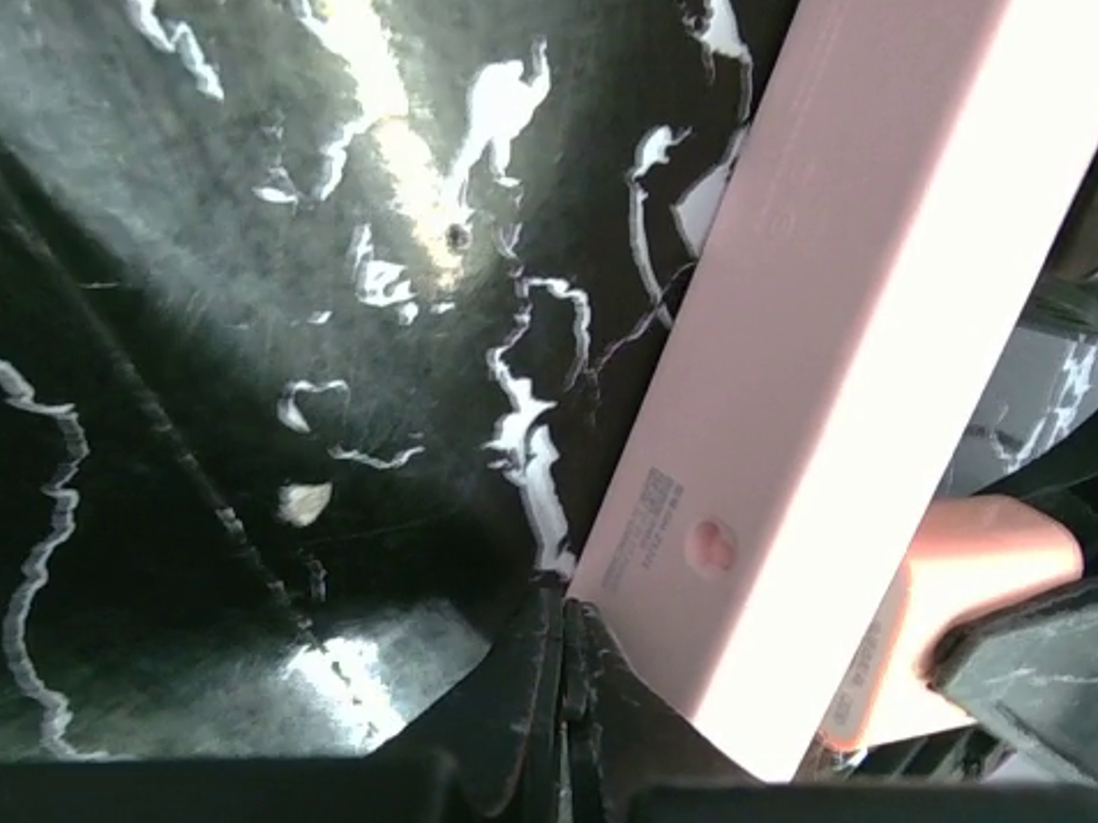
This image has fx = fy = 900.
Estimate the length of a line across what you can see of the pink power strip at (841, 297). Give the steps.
Real size ≈ 4.7 cm
Edge pixels: (710, 235), (992, 368)
Size in the image = √((992 − 710)² + (368 − 235)²) = 312 px
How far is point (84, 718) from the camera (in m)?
0.108
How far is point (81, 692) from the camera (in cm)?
10.7
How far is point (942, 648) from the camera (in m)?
0.153
